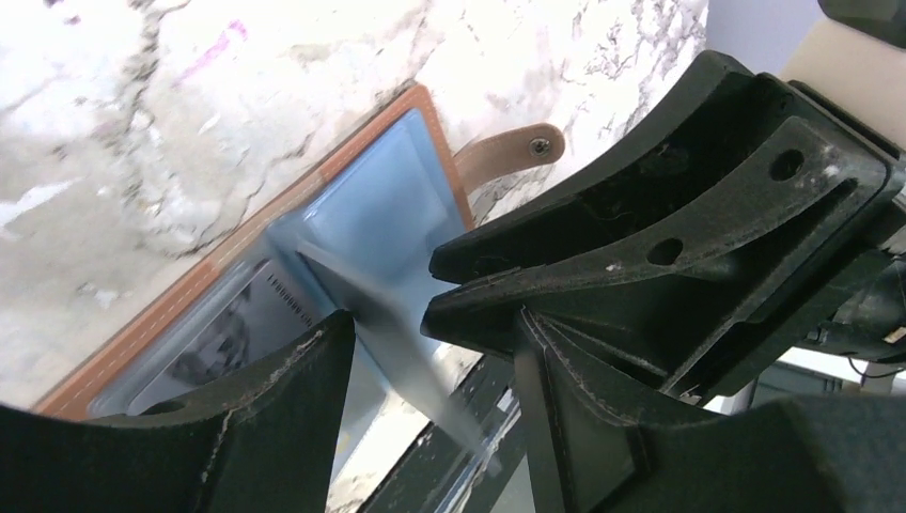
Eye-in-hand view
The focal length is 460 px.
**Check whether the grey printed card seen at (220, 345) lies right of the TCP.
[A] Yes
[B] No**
B

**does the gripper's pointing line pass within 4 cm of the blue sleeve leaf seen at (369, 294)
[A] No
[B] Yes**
B

